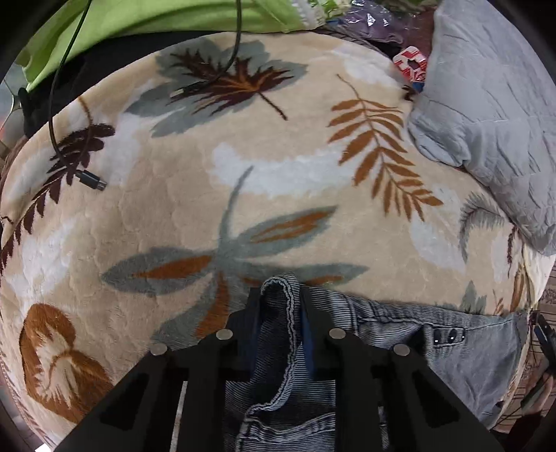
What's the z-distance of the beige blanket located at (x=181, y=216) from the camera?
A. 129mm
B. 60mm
A.

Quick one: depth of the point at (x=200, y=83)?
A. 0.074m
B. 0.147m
B.

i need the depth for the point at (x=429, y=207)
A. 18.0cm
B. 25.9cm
A.

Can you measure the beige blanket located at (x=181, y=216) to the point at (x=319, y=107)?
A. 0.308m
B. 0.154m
B.

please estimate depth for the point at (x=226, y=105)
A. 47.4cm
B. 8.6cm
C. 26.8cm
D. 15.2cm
D.

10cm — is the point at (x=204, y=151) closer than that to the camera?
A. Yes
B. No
B.

